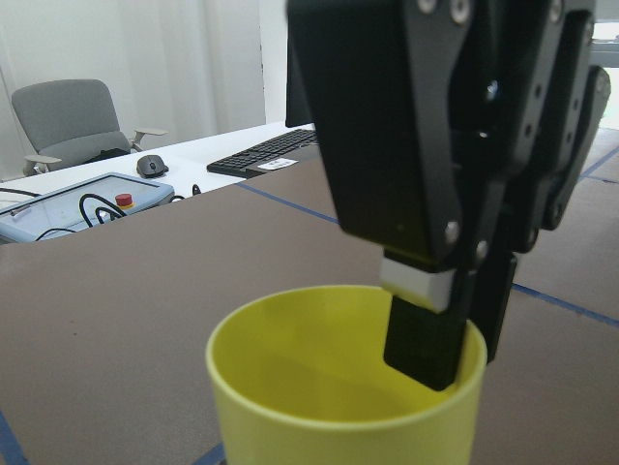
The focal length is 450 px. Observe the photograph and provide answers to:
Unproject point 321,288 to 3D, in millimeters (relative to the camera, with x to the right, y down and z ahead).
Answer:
(5, 20, 169)

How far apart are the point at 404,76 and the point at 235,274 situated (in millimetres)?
403

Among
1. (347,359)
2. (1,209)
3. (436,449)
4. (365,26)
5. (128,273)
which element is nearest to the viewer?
(365,26)

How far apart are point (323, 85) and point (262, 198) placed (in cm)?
57.3

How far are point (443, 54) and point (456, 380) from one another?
88 millimetres

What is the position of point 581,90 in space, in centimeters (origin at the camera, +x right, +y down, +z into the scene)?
(7.8, -4.1, 12.8)

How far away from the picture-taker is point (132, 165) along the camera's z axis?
111.5 centimetres

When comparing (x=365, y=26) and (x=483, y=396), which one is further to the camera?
(x=483, y=396)

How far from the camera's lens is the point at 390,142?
95mm

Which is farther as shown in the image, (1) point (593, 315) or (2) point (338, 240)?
(2) point (338, 240)

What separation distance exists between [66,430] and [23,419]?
0.04 meters

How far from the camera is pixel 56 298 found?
0.44 meters

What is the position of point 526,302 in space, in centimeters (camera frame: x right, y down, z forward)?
(20.0, 6.3, 41.4)

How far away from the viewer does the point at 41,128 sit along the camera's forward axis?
1.69 m

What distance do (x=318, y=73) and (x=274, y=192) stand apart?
592mm

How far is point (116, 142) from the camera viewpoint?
191.8 centimetres

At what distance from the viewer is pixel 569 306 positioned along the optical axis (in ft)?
1.33

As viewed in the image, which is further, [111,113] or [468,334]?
[111,113]

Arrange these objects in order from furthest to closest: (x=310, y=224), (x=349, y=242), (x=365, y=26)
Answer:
(x=310, y=224) > (x=349, y=242) > (x=365, y=26)

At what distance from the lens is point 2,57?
179.8 centimetres

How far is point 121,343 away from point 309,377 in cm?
25.9

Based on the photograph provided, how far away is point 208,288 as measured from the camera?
447 mm

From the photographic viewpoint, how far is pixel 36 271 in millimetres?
487
